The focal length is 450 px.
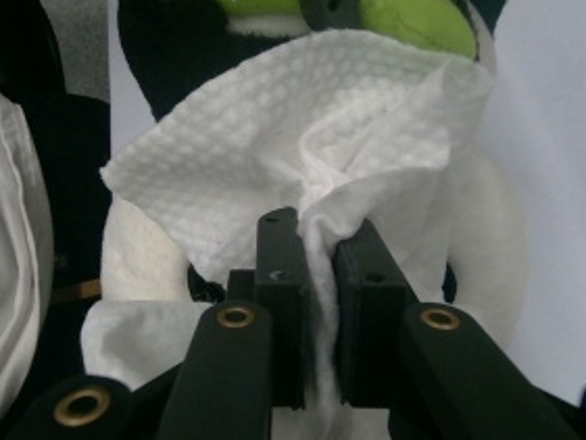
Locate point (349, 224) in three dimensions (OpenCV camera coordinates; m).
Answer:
(0.011, 0.001, 0.093)

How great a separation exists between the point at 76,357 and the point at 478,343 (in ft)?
1.001

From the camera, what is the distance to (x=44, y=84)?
0.473m

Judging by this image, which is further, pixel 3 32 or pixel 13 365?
pixel 3 32

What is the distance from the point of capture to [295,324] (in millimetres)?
76

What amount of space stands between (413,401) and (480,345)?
1.3 cm

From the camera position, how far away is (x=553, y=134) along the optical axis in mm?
262

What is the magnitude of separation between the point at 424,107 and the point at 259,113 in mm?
34

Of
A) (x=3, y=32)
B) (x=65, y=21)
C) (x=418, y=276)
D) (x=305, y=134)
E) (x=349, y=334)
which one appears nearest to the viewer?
(x=349, y=334)

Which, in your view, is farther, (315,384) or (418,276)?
(418,276)

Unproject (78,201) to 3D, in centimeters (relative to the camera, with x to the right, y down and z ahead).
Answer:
(-16.8, -1.5, 34.4)

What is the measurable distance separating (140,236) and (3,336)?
8.15 inches

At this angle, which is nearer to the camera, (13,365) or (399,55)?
(399,55)

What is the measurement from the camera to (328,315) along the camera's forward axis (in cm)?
8.7

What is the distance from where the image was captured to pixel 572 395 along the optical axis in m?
0.200

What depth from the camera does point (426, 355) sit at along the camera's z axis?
0.062m

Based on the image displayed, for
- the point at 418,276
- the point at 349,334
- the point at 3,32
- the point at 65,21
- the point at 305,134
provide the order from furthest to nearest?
the point at 65,21 → the point at 3,32 → the point at 418,276 → the point at 305,134 → the point at 349,334

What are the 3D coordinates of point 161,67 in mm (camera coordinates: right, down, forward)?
(-43, -49, 143)

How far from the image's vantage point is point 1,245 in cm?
27.6

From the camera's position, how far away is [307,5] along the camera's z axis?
0.120 meters

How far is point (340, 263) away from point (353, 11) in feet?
0.199

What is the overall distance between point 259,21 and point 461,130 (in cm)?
7.5

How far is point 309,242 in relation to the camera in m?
0.092
